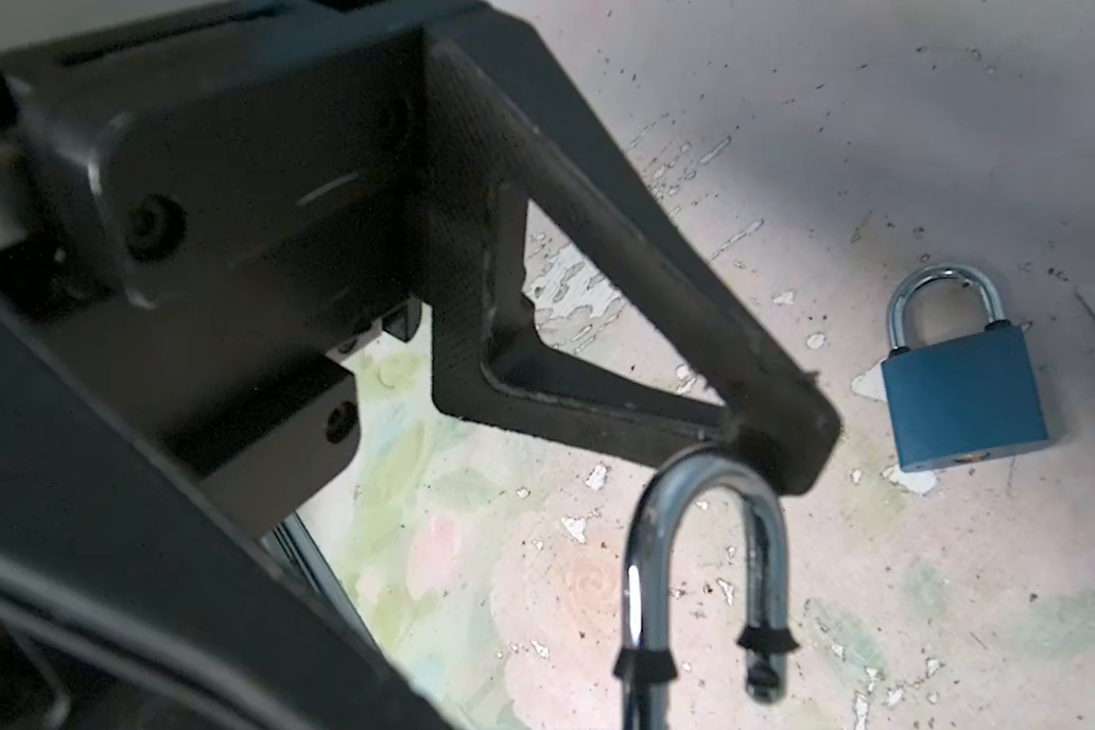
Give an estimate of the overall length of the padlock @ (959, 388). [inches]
Roughly 3.0 in.
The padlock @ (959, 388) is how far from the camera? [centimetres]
Roughly 24.8 cm.
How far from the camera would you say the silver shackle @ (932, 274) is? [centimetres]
Roughly 27.3 cm.
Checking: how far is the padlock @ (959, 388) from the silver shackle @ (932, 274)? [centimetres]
Roughly 5.0 cm.
